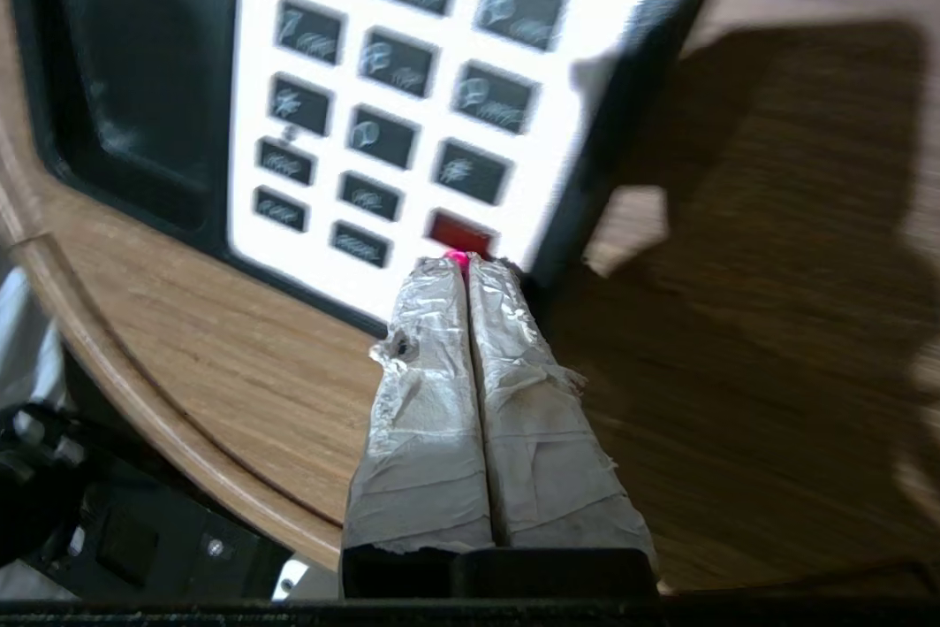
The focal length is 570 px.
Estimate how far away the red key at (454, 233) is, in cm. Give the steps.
Real span ~ 1.3 cm
Edges: (432, 222), (489, 251)
Span in pixels = sqrt((489 - 432)**2 + (251 - 222)**2) = 64 px
Depth = focal length * real span / span in pixels = 570 * 1.3 / 64 = 11.6 cm
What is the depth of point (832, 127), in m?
0.113
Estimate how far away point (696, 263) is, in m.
0.131
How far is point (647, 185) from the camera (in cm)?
13.0
